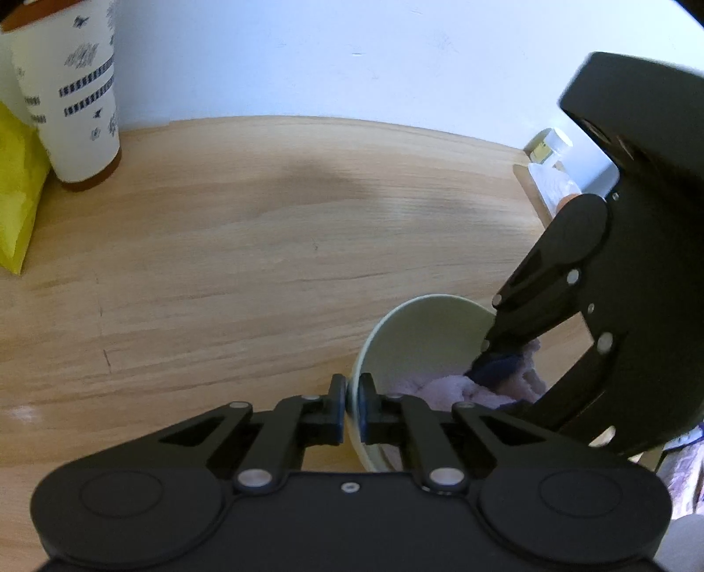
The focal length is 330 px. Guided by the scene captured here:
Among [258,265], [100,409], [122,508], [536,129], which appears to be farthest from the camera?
[536,129]

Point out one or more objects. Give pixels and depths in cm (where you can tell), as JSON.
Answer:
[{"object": "wooden table", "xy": [247, 247], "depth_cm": 26.1}, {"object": "yellow packet", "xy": [16, 198]}, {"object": "pale green bowl", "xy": [418, 339], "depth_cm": 18.5}, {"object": "tall patterned paper cup", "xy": [75, 97]}, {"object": "cloth", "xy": [449, 390]}]

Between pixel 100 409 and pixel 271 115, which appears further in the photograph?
pixel 271 115

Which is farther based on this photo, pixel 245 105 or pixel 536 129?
pixel 536 129

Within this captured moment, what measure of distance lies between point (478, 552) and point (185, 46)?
1.349 feet

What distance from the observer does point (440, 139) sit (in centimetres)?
42.5

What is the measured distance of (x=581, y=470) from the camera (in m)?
0.05

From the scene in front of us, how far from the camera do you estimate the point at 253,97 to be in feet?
1.06

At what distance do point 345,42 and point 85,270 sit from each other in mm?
362

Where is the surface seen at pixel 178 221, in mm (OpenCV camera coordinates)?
(-150, -67, 251)

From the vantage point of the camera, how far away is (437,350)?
19.0 cm

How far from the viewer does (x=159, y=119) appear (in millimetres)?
288

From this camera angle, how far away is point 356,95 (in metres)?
0.37

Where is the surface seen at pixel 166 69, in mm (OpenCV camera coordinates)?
(-197, -245, 243)

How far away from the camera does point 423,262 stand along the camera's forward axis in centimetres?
30.7

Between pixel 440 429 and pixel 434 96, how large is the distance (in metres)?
0.46

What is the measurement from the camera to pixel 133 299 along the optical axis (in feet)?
0.70

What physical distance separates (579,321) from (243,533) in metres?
0.44
